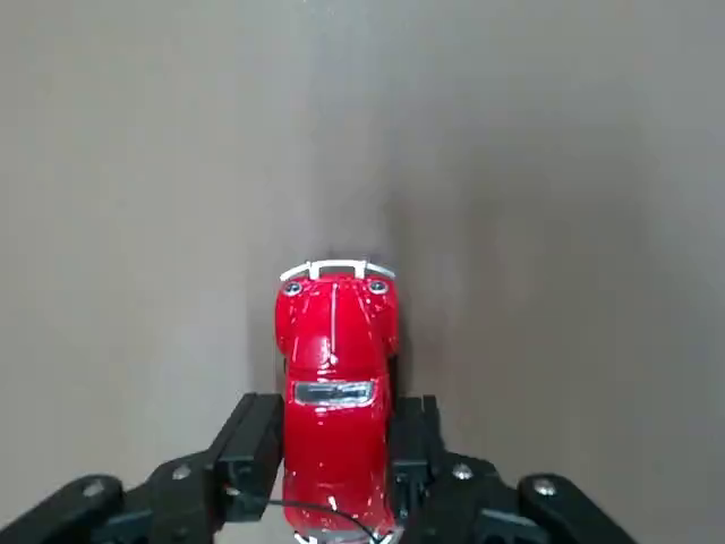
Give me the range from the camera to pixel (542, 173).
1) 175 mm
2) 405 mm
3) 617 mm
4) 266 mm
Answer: 1) 175 mm
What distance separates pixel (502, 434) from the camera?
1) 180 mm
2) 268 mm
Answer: 1) 180 mm
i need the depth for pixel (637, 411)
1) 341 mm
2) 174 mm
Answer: 2) 174 mm
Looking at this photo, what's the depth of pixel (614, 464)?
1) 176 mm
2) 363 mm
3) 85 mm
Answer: 1) 176 mm
